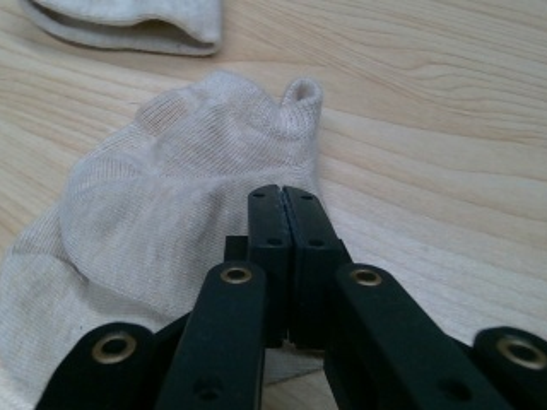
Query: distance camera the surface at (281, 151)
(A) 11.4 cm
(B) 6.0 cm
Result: (A) 11.4 cm
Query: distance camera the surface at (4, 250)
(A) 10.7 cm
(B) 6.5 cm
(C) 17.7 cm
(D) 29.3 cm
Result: (A) 10.7 cm
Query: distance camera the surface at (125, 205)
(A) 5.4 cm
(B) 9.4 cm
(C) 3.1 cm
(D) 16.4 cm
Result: (B) 9.4 cm
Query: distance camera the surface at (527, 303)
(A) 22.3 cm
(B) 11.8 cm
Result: (B) 11.8 cm
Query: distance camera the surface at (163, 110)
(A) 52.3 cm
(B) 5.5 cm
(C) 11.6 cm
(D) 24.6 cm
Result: (C) 11.6 cm
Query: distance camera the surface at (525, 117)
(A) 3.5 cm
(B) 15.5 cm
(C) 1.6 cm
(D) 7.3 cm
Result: (B) 15.5 cm
